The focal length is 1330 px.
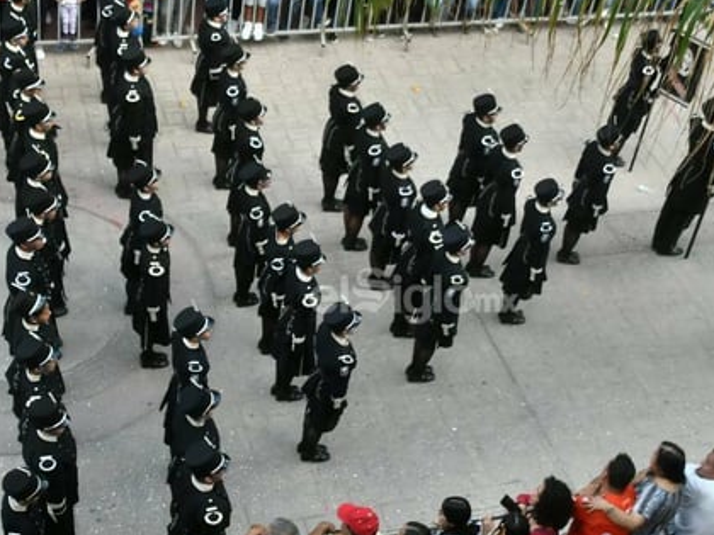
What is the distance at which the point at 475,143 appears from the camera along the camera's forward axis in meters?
9.91

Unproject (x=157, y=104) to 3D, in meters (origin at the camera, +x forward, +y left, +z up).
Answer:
(11.71, 1.77, 1.45)

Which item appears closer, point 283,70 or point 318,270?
point 318,270

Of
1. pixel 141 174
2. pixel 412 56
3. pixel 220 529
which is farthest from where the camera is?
pixel 412 56

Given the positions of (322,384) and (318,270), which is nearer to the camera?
(322,384)

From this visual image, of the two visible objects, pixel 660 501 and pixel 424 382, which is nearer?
pixel 660 501

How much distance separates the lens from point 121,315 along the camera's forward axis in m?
9.58

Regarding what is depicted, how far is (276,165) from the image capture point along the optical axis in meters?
11.1

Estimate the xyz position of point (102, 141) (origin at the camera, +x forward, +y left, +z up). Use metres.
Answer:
(11.14, 2.15, 1.06)

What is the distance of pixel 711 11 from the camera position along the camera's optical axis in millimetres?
5255

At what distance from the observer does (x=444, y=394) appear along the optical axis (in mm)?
9309

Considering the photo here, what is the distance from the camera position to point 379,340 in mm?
9668

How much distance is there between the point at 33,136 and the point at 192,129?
2.25m

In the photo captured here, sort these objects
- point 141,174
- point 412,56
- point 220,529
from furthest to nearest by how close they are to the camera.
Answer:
1. point 412,56
2. point 141,174
3. point 220,529

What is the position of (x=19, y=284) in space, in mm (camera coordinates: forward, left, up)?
(8279, 2111, -107)

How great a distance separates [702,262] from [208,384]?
4461mm

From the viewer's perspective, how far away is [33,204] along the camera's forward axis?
8615 millimetres

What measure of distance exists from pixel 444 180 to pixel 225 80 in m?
2.09

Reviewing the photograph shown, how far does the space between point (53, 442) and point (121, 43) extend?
4.29 m

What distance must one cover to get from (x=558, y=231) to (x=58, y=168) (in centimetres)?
410

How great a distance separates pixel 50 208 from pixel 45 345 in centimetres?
140

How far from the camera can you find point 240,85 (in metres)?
10.1

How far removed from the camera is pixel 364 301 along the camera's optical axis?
9952 mm
